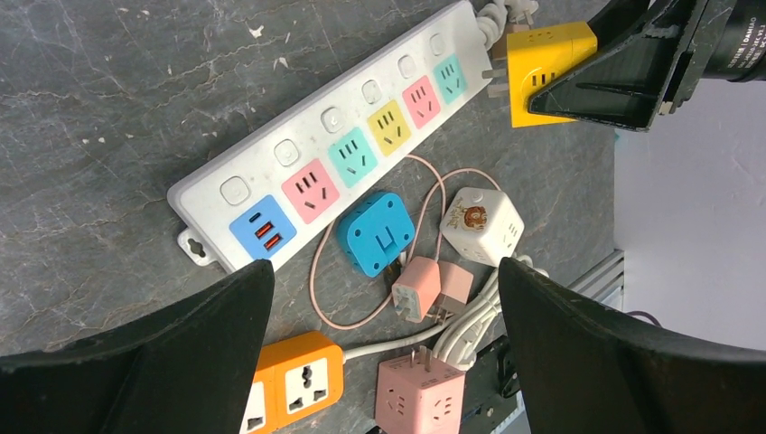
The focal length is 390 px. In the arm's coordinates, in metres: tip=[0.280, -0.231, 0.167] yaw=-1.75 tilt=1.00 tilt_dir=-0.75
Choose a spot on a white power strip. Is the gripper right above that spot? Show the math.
White power strip: at (256, 202)
Where the gripper would land: (257, 233)
Error right in the image ~ 0.000 m
Error up in the image ~ 0.020 m
Image right, in the arm's axes = (cos(yaw), sin(yaw)) = (cos(-1.75), sin(-1.75)) = (-0.178, -0.984)
Image up, in the arm's axes = (-sin(yaw), cos(yaw)) = (0.984, -0.178)
Move = error right * image right + error up * image up = 0.000 * (-0.178, -0.984) + 0.020 * (0.984, -0.178) = (0.020, -0.004) m
Target = tip + move = (0.280, -0.231) + (0.020, -0.004) = (0.300, -0.235) m
Distance to move = sqrt(0.020**2 + (-0.004)**2) = 0.02040 m
Lined up (within 0.02 m)? 0.02040 >= 0.02, so no
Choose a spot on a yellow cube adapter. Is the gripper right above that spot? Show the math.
Yellow cube adapter: at (546, 50)
Where the gripper would land: (257, 233)
Error right in the image ~ 0.170 m
Error up in the image ~ 0.122 m
Image right, in the arm's axes = (cos(yaw), sin(yaw)) = (cos(-1.75), sin(-1.75)) = (-0.178, -0.984)
Image up, in the arm's axes = (-sin(yaw), cos(yaw)) = (0.984, -0.178)
Move = error right * image right + error up * image up = 0.170 * (-0.178, -0.984) + 0.122 * (0.984, -0.178) = (0.090, -0.189) m
Target = tip + move = (0.280, -0.231) + (0.090, -0.189) = (0.370, -0.420) m
Distance to move = sqrt(0.090**2 + (-0.189)**2) = 0.209 m
Lined up (within 0.02 m)? 0.209 >= 0.02, so no
